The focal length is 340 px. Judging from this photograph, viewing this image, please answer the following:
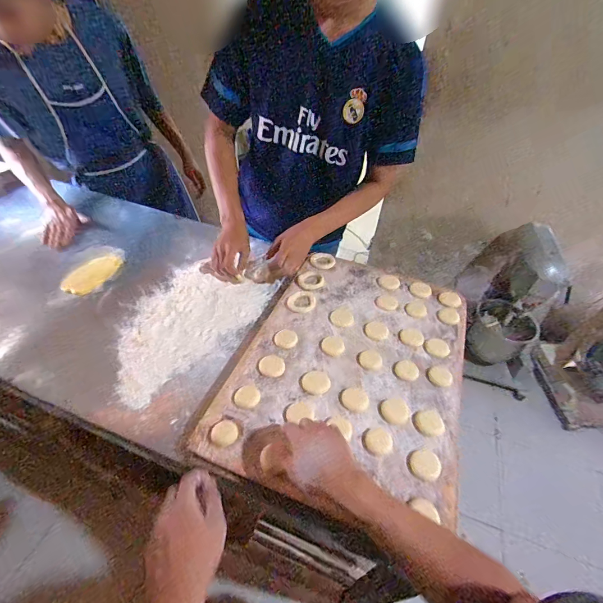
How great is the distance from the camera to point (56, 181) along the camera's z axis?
1103 millimetres

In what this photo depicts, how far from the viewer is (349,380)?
2.152ft

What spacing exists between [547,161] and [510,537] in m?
2.01

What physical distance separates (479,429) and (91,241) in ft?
6.95

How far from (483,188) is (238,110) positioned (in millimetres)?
899

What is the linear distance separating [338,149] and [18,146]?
963 mm

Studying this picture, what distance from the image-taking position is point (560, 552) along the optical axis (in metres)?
1.73

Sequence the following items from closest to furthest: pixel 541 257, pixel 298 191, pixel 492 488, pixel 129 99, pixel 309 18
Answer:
pixel 309 18, pixel 298 191, pixel 129 99, pixel 541 257, pixel 492 488

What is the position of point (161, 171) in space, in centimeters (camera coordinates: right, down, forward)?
(-54.4, -50.5, 130.3)

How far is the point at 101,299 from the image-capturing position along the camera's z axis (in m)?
0.82

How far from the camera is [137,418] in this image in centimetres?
61.2

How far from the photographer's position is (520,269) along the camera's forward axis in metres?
1.63

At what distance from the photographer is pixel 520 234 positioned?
1.60 m

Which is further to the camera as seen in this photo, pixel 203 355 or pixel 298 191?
pixel 298 191

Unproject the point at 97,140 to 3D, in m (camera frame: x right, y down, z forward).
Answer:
(-0.685, -0.543, 1.128)

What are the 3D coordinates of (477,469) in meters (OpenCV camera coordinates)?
(0.996, 0.951, 1.897)

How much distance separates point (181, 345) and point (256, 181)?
0.52 m

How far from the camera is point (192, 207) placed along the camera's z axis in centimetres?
141.9

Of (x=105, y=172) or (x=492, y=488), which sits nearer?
(x=105, y=172)

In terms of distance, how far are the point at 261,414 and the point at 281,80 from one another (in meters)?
0.74

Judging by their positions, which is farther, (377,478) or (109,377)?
(109,377)

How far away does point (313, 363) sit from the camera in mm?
679

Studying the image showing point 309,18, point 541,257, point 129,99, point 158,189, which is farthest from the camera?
point 541,257
